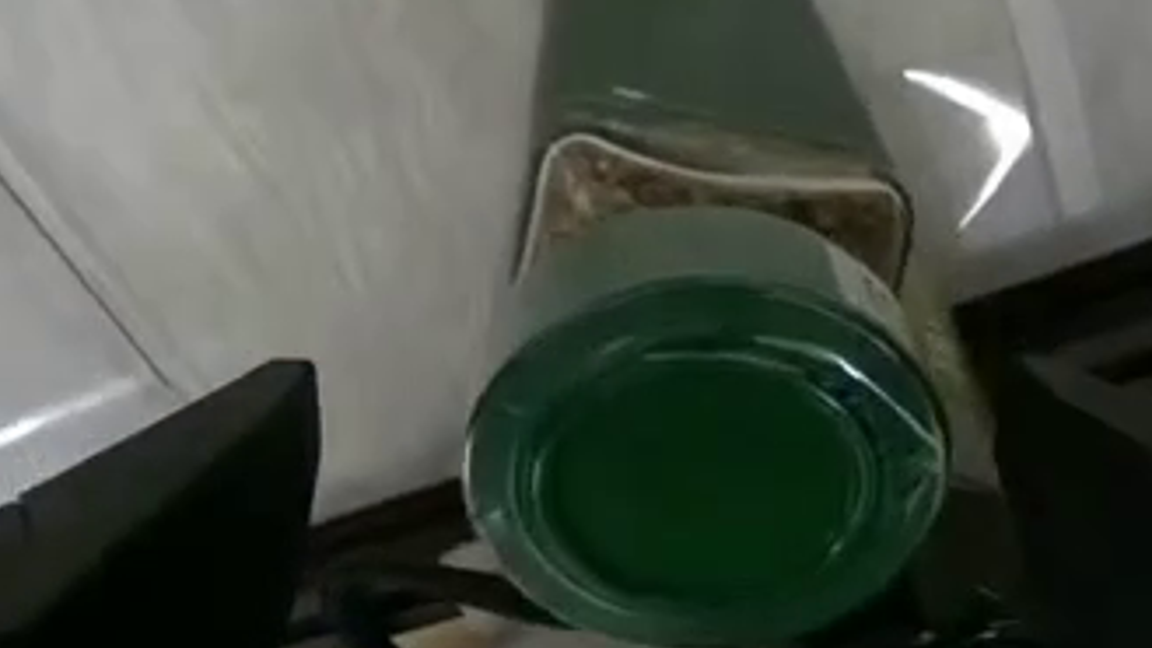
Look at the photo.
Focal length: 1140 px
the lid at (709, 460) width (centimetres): 4.4
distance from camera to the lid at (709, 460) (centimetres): 10.6
